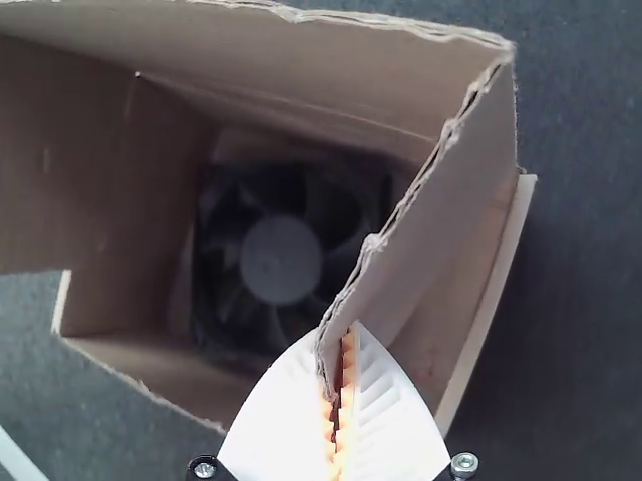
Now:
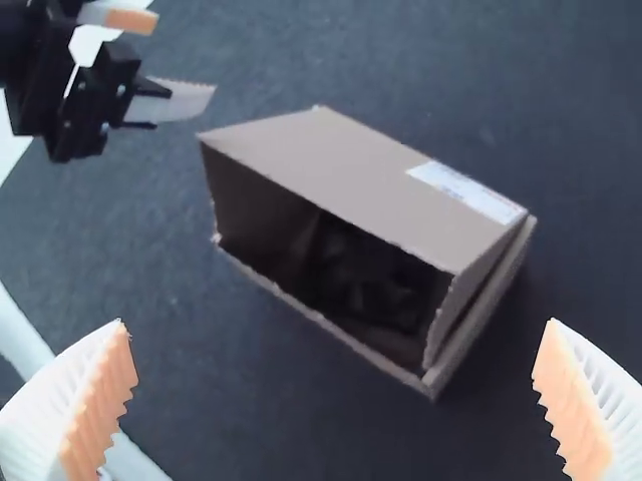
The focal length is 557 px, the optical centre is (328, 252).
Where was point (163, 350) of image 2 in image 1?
[68, 401]
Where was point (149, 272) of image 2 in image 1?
[37, 300]
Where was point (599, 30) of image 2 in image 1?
out of view
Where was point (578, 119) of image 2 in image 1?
[602, 14]
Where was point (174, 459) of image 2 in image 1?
out of view
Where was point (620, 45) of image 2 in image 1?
out of view
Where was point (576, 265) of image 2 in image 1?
[612, 263]
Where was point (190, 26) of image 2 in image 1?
out of view
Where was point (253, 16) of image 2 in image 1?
out of view
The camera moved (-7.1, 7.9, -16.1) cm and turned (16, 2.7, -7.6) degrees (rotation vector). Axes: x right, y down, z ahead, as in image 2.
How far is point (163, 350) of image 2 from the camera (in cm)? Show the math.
Same point in image 1: (68, 401)
Lens distortion: too large to triangulate
Depth by eye ≈ 44.2 cm
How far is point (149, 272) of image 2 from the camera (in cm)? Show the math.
Same point in image 1: (37, 300)
Lens distortion: too large to triangulate
Depth by eye ≈ 47.3 cm
